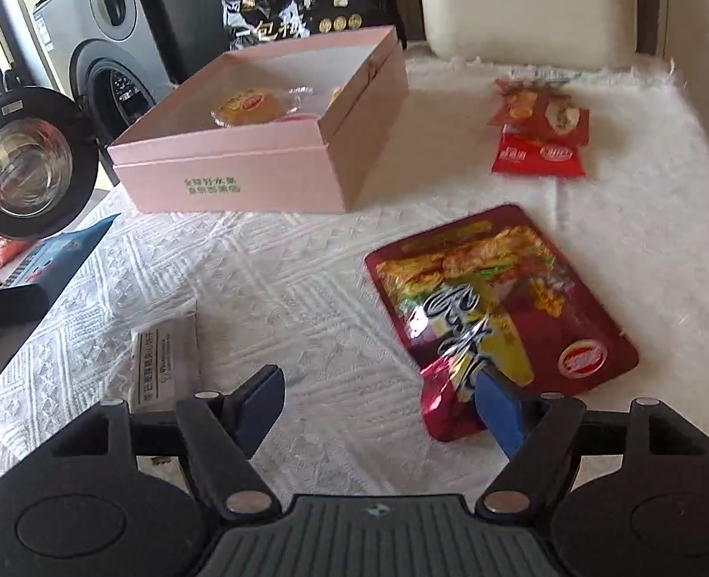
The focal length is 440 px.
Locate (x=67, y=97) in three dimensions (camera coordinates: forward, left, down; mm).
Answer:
(1009, 867, -552)

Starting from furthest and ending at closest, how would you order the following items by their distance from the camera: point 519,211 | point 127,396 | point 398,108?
point 398,108 > point 519,211 > point 127,396

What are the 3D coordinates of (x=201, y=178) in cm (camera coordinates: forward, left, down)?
(29.0, 10.9, -7.6)

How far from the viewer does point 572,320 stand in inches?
6.85

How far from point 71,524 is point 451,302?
170 mm

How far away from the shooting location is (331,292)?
234 millimetres

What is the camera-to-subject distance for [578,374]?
16.0 centimetres

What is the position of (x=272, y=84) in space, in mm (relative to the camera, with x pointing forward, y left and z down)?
(427, 90, -217)

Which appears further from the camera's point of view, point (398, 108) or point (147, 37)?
point (147, 37)

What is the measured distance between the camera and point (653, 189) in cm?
23.5

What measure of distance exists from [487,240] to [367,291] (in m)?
0.069

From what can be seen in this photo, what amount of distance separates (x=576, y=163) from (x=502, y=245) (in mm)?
102

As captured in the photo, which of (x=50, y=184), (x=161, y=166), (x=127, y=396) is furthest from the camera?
(x=50, y=184)

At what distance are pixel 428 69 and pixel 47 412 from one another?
1.505 feet

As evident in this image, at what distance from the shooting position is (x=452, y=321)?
185mm

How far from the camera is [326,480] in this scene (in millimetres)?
165

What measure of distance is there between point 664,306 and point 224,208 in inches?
11.38

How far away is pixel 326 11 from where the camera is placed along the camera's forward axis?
0.440 metres

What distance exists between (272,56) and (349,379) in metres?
0.356

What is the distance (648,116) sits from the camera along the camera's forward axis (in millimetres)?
293

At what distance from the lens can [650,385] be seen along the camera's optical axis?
6.18 inches

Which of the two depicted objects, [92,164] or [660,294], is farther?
[92,164]

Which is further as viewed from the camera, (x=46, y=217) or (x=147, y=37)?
(x=46, y=217)
